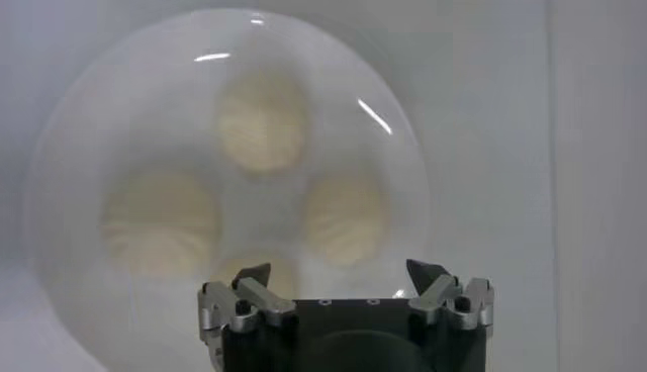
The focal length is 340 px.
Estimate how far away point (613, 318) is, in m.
0.417
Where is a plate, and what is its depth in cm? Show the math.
Position in the image: (111, 121)
Edges: (34, 255), (402, 110)
Apparent size = sqrt((402 - 34)**2 + (255 - 110)**2) = 396 px
Real size ~ 31.7 cm
Depth = focal length * real size / apparent size = 340 * 31.7 / 396 = 27.2 cm
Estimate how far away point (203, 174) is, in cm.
28.0
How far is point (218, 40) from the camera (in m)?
0.273
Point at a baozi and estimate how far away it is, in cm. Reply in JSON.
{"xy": [263, 121], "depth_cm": 29.9}
